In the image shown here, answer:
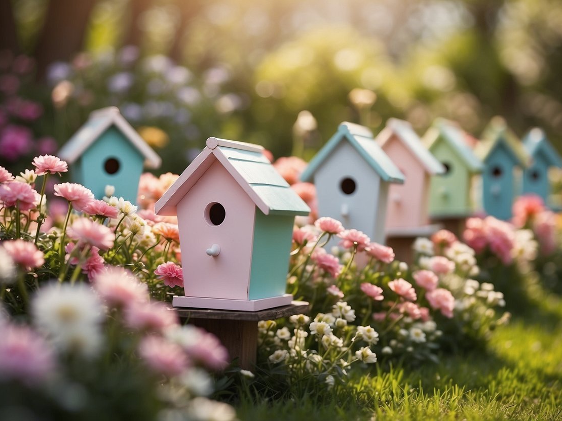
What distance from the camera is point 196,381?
219 cm

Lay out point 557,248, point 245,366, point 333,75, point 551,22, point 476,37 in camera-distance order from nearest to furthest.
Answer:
point 245,366
point 557,248
point 333,75
point 551,22
point 476,37

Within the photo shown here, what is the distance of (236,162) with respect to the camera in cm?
370

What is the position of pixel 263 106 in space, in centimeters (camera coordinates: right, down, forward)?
(-30, -183, 1194)

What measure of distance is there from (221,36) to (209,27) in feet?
4.25

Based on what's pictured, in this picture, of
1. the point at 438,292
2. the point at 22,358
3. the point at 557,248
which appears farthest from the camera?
the point at 557,248

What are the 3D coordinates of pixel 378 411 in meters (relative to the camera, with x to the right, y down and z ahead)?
(0.48, 0.98, 3.36)

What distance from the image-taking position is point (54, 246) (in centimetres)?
374

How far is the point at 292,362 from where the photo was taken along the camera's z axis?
12.5 feet

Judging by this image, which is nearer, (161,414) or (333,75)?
(161,414)

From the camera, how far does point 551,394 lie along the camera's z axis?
4242mm

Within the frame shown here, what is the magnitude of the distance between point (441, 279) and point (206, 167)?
107 inches

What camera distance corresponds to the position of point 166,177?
184 inches

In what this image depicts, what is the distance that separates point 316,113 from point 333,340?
7796 millimetres

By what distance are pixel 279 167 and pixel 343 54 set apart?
5741mm

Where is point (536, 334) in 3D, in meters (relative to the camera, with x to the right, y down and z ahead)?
(2.26, 1.10, 6.08)

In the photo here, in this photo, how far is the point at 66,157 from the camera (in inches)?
199

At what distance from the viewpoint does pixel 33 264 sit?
2.74 metres

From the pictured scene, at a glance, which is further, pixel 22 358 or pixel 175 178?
pixel 175 178

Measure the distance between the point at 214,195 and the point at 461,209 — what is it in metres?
4.31

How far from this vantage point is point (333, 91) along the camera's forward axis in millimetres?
11190

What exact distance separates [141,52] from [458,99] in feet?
27.5

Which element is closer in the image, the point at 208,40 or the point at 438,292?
the point at 438,292
